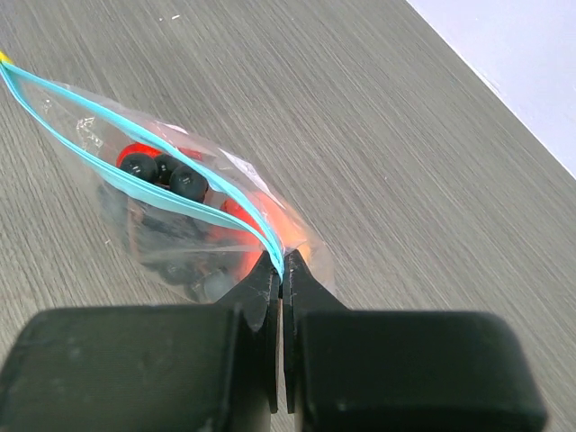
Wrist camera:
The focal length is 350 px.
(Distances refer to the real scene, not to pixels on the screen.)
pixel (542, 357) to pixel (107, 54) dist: 500mm
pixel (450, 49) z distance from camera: 517mm
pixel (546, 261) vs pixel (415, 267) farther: pixel (546, 261)
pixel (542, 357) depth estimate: 317mm
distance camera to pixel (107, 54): 341mm
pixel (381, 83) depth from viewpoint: 436mm
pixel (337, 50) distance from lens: 442mm
